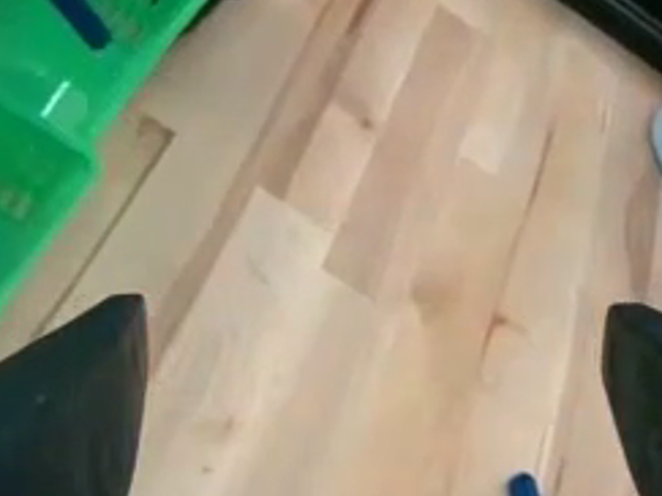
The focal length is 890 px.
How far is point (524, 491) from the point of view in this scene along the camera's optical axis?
389 millimetres

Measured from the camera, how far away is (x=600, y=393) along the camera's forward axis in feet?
1.46

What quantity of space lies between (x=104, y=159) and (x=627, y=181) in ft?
1.05

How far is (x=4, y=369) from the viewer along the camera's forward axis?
8.4 centimetres

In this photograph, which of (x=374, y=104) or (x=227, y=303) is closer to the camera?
(x=227, y=303)

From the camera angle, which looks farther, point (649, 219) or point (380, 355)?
point (649, 219)

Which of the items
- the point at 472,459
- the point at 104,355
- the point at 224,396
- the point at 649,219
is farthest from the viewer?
the point at 649,219

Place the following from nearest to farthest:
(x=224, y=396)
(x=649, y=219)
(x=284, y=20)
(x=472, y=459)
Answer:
1. (x=224, y=396)
2. (x=472, y=459)
3. (x=284, y=20)
4. (x=649, y=219)

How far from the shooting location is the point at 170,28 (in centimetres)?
34.8

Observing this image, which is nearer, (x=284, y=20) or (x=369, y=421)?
(x=369, y=421)

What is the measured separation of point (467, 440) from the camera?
0.40 meters

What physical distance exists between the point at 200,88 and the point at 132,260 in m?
0.10

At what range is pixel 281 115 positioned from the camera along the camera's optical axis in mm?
431

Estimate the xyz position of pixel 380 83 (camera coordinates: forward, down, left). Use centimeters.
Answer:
(47.6, -9.0, -2.6)

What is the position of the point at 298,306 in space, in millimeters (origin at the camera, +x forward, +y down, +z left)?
(386, 25, 15)

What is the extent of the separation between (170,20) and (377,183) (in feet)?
0.45

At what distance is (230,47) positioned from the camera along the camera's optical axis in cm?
43.6

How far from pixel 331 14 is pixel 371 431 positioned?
9.12 inches

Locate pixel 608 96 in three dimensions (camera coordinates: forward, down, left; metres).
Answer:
(0.569, -0.098, -0.178)

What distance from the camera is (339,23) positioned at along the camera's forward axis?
0.48 meters

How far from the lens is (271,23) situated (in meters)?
0.46

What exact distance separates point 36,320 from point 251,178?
4.82 inches
